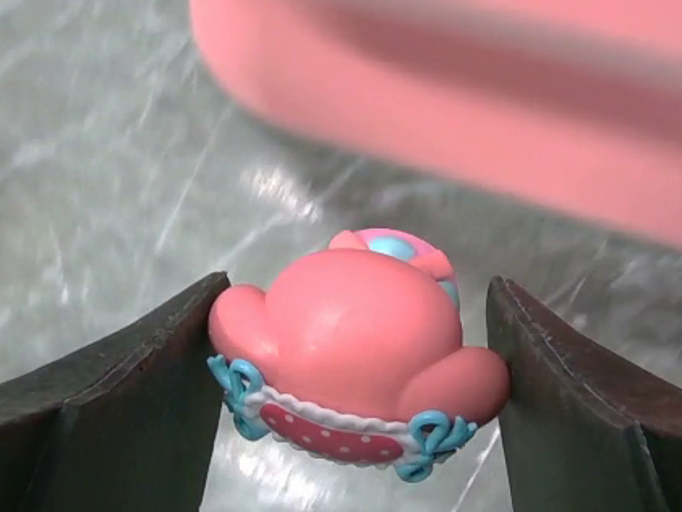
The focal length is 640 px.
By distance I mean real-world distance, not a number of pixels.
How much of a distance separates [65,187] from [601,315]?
316 millimetres

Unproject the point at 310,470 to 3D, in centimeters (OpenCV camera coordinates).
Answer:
(-1.5, 11.1, 33.8)

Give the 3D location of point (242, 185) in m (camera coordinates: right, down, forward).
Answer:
(-0.057, -0.041, 0.371)

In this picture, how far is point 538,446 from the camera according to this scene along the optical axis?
99 millimetres

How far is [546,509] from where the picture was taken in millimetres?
95

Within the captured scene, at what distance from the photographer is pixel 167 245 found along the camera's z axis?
372 mm

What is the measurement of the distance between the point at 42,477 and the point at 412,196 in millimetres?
297

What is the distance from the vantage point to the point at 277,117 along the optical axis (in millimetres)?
346

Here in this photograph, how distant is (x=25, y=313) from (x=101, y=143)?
0.108 m

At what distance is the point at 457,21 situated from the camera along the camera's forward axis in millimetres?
169

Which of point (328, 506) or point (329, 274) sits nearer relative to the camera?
point (329, 274)

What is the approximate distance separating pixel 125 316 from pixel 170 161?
0.306ft

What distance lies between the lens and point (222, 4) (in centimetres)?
36.1

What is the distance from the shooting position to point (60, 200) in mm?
388

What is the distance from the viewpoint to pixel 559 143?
12.51 inches

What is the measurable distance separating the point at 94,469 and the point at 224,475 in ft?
0.910

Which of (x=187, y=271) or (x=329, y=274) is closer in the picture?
(x=329, y=274)

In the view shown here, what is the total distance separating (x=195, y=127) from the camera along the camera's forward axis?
38.2 cm

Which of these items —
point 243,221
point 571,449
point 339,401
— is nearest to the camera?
point 571,449

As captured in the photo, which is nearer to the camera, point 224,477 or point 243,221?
point 224,477

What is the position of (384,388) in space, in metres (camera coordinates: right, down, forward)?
(0.008, 0.023, 0.114)

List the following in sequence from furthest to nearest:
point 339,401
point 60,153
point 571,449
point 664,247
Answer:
point 60,153 → point 664,247 → point 339,401 → point 571,449

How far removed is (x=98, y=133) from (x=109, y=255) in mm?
77
